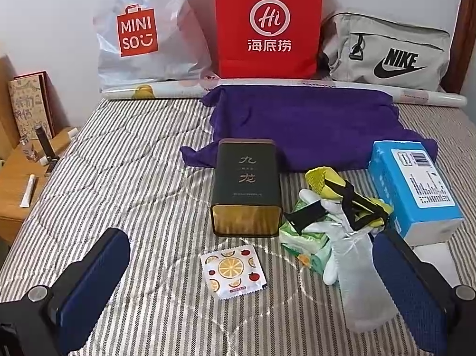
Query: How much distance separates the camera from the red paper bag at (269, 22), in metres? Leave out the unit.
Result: 0.582
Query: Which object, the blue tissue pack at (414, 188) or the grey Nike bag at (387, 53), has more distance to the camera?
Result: grey Nike bag
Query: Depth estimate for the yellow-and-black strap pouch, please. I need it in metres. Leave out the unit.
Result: 0.293
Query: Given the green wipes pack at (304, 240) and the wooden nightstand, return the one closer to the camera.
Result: green wipes pack
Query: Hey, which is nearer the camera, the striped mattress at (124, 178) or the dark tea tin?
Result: dark tea tin
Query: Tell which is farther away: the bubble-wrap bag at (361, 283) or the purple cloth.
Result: purple cloth
